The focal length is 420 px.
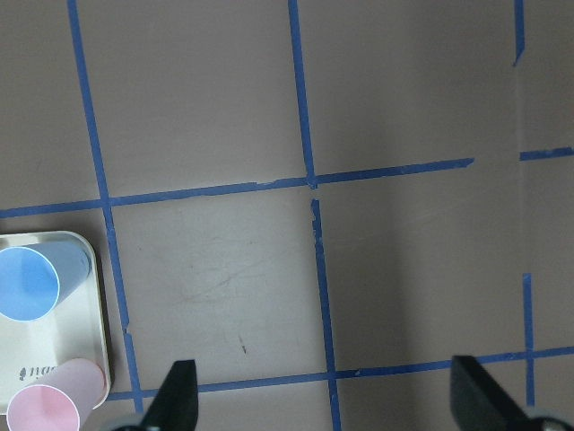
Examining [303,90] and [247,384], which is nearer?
[303,90]

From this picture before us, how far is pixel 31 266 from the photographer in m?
0.467

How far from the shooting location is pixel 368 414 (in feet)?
1.692

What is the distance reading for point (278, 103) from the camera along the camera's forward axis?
467mm

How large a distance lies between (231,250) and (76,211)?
7.33 inches

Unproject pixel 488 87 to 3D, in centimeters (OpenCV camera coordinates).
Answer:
(22.1, -14.4, 46.3)

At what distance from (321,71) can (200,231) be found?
228 millimetres

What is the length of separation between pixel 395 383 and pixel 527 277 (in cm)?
20.3

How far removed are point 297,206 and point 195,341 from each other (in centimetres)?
20.5

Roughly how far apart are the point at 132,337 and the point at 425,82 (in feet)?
1.490

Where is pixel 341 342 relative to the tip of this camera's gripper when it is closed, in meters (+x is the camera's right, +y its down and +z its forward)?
(0.050, 0.094, 0.343)

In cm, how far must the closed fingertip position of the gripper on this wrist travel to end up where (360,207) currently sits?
33.6

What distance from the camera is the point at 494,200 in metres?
0.479

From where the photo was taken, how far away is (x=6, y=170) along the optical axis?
47.9 cm

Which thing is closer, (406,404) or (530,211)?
(530,211)

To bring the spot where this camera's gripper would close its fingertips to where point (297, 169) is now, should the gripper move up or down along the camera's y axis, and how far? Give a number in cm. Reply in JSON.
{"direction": "up", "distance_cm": 11.2}

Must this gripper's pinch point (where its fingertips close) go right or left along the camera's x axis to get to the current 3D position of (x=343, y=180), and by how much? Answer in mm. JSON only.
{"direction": "right", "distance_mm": 50}

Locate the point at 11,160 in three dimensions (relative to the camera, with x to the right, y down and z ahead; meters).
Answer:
(-0.321, -0.066, 0.478)

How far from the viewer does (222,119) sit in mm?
470

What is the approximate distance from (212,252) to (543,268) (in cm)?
39.1

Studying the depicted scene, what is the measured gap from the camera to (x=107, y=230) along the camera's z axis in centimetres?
48.8

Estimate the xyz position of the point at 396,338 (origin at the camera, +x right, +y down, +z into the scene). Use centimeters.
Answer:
(13.0, 14.7, 50.3)

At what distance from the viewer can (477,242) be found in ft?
1.595

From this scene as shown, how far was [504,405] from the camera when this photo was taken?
0.368 ft
